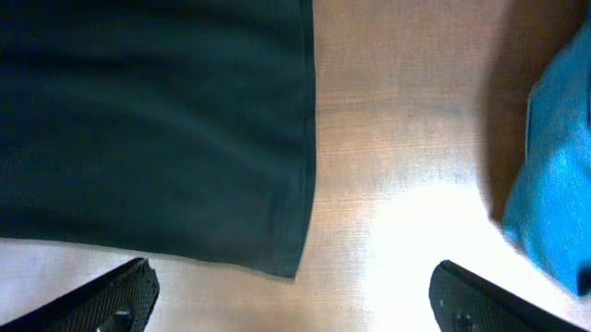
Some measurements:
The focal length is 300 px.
[request] How far must the arm move sideways so the gripper is aligned with the fabric at pixel (159,144) (centimetres)?
[reply] Something like 12.2 cm to the left.
[request] Would a 10 cm advance of the TCP along its approach vector fall short of the fabric at pixel (159,144)? (yes/no)
[reply] yes
